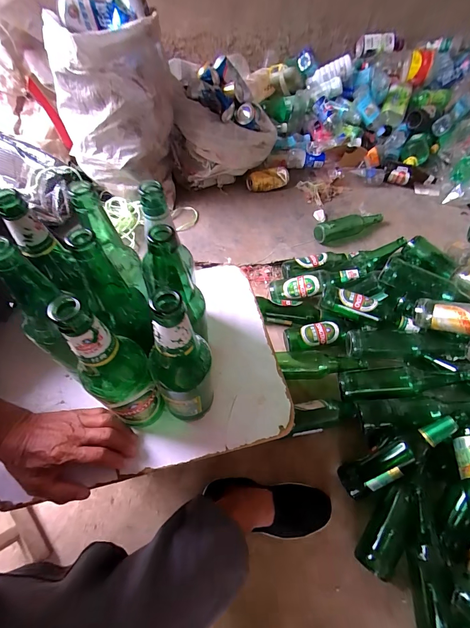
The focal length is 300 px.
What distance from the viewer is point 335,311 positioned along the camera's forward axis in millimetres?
792

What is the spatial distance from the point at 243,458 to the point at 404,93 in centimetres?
144.1

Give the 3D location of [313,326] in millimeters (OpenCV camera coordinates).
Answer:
(203, 32, 782)

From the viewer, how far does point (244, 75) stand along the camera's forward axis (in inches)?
42.59

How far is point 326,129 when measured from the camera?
1194 mm

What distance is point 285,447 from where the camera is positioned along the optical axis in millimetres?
681

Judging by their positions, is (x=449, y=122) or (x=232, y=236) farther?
(x=449, y=122)

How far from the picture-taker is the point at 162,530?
411 mm

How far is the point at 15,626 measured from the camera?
240 mm

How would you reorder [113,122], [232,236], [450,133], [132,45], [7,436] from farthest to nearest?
[450,133]
[232,236]
[113,122]
[132,45]
[7,436]

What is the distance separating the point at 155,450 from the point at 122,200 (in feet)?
2.652

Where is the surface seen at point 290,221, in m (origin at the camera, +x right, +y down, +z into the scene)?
(0.193, -0.323, 1.059)

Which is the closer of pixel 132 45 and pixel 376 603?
pixel 376 603

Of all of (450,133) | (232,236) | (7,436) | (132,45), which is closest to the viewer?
(7,436)

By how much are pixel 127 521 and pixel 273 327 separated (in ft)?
1.813

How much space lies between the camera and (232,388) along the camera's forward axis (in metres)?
0.472

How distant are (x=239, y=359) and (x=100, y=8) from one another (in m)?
0.811

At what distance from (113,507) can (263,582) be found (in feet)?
1.040

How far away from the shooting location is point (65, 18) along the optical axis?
0.679 meters

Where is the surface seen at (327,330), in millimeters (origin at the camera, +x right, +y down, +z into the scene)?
(237, 42, 771)

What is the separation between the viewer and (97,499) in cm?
60.9

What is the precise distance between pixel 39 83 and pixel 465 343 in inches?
58.12

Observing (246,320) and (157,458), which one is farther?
(246,320)
